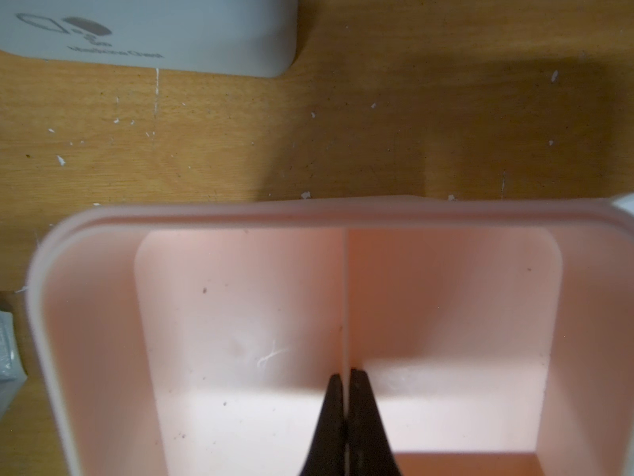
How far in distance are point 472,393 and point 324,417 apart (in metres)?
0.060

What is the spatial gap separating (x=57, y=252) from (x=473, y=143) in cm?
23.7

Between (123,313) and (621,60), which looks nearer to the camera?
(123,313)

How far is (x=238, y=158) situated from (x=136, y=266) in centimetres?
13.5

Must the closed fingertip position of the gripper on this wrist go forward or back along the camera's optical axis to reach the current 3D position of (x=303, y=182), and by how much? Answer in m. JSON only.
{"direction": "forward", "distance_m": 0.119}

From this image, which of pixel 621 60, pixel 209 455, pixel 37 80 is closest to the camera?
pixel 209 455

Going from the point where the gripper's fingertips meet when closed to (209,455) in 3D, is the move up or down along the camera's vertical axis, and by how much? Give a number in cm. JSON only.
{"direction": "down", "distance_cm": 3.0}

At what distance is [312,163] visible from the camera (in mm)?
211

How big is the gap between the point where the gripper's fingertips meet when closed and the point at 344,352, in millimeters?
11

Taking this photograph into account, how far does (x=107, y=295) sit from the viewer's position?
0.300 ft

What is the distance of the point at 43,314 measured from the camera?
76 millimetres

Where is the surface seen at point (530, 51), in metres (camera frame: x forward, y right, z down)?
(0.183, 0.160, -0.130)

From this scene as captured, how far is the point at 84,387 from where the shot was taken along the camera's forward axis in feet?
0.281

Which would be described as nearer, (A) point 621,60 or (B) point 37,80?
(A) point 621,60

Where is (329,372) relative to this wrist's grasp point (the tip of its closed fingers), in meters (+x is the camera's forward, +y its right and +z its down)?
(0.003, -0.004, -0.004)

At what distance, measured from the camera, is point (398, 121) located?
0.656 feet

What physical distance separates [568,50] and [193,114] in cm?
28.6

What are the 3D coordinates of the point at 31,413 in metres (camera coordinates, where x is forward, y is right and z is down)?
(0.272, -0.261, 0.150)

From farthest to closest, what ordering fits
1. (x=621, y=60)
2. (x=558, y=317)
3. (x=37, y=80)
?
(x=37, y=80), (x=621, y=60), (x=558, y=317)

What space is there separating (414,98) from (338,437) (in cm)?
20.7

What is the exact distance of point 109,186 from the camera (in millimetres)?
227

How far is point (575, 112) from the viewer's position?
0.616ft

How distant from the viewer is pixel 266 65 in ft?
0.586

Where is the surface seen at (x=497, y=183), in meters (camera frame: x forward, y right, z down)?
(0.202, 0.147, -0.041)

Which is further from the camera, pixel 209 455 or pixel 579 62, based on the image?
pixel 579 62

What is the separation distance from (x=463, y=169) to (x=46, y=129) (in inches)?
12.77

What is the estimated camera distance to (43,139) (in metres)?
0.224
